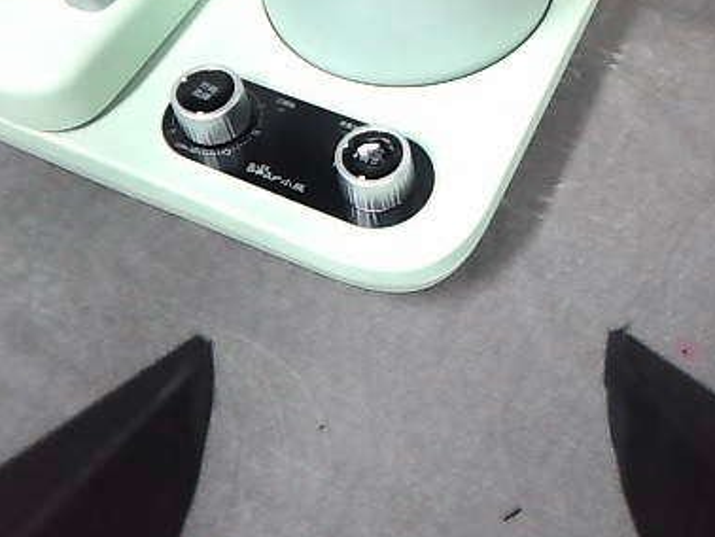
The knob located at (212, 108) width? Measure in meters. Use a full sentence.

The true width of the knob located at (212, 108) is 0.032 m.

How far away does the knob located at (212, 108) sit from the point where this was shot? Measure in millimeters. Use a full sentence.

Seen from the camera, the knob located at (212, 108) lies at a depth of 378 mm.

